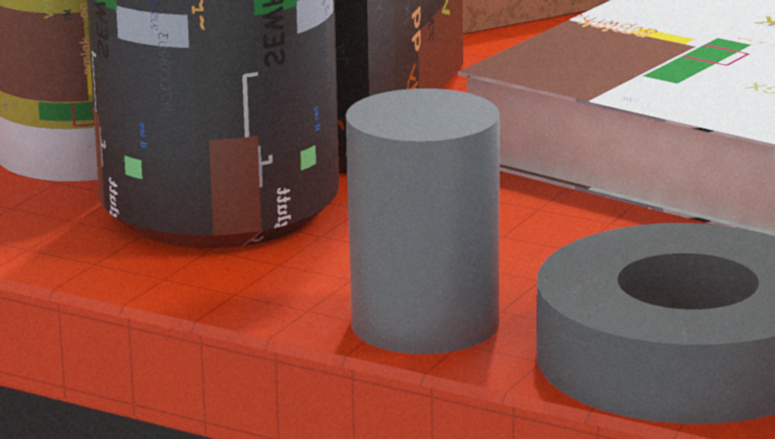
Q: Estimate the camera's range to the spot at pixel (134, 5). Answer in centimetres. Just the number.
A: 64.6
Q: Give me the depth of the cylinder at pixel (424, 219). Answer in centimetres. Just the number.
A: 59.8
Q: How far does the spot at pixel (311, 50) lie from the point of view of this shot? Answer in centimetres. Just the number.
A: 66.0
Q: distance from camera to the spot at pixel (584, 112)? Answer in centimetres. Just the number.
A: 69.7
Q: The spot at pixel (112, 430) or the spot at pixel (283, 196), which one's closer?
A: spot at pixel (283, 196)
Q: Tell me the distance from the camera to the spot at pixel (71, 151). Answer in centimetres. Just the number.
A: 71.3
